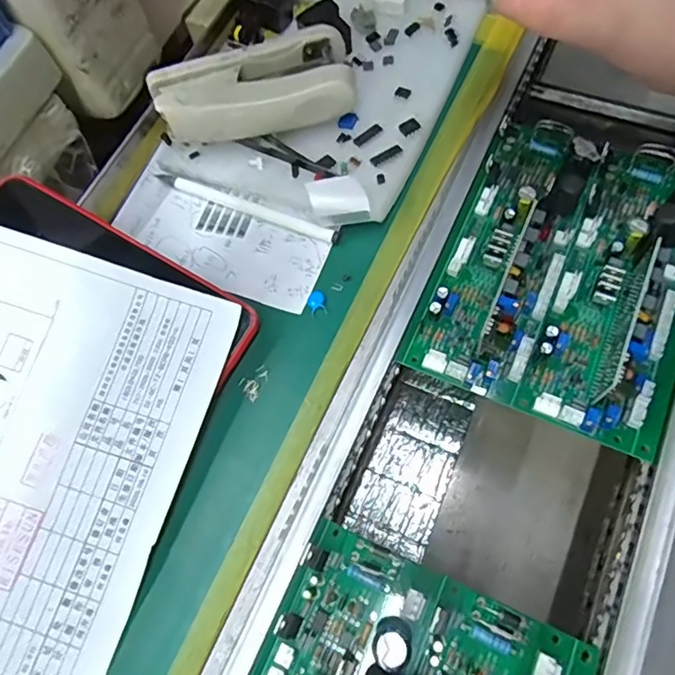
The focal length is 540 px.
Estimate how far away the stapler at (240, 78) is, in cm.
32.3
